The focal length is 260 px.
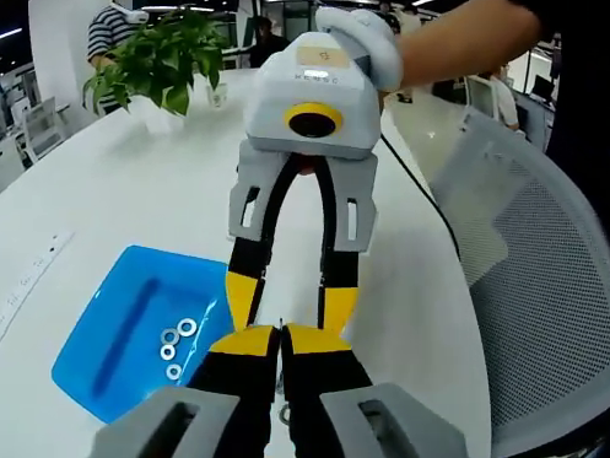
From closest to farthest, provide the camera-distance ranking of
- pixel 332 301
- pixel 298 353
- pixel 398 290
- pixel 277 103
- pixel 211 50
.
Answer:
1. pixel 298 353
2. pixel 277 103
3. pixel 332 301
4. pixel 398 290
5. pixel 211 50

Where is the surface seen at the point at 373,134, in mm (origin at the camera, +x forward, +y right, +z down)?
(130, 38, -50)

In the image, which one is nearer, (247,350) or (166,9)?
(247,350)

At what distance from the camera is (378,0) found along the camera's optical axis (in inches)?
148.67

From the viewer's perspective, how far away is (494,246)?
30.0 cm

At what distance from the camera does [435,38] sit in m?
0.171

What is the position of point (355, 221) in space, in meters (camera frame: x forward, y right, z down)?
(0.160, 0.032, -0.004)

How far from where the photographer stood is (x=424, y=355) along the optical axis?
0.206 m

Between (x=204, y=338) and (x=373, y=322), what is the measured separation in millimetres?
155

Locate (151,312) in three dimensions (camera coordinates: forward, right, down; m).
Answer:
(0.224, -0.155, 0.090)

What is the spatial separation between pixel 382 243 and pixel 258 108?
248 millimetres

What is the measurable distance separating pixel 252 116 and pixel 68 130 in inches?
118.66

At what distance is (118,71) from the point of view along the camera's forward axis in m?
0.410

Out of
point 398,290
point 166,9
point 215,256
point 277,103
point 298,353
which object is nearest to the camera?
point 298,353

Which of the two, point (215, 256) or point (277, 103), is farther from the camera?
point (215, 256)

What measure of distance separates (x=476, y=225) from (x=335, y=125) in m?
0.333

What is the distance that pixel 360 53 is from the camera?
0.348 feet

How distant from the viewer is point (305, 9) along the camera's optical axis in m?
4.237

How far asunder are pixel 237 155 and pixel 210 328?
1.236 ft

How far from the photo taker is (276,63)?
0.324ft

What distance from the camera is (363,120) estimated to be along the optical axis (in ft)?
0.380

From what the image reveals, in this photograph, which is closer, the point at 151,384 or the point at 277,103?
the point at 277,103

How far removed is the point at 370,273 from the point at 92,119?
3.147m
